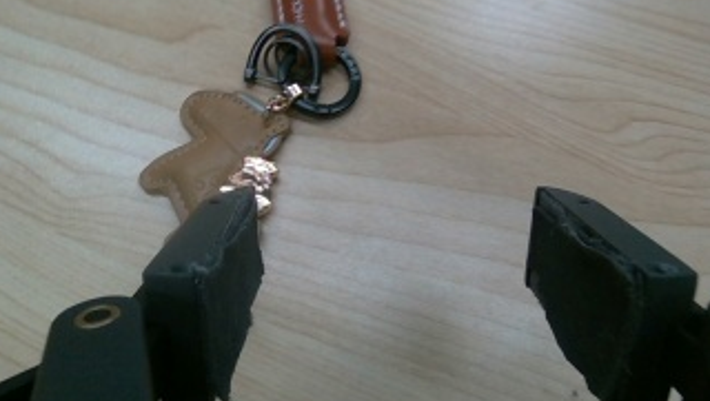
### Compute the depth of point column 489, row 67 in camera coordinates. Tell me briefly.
Close to 0.172 m.

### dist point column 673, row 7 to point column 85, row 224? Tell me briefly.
Somewhere around 0.228 m.

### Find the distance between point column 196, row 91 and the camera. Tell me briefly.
0.157 m or so.

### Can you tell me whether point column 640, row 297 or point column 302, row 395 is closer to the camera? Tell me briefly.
Point column 640, row 297 is nearer the lens.

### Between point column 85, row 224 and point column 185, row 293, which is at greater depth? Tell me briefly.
Point column 85, row 224 is deeper.

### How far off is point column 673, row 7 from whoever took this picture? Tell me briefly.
Approximately 0.190 m.

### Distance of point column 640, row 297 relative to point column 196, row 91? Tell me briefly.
About 0.137 m.

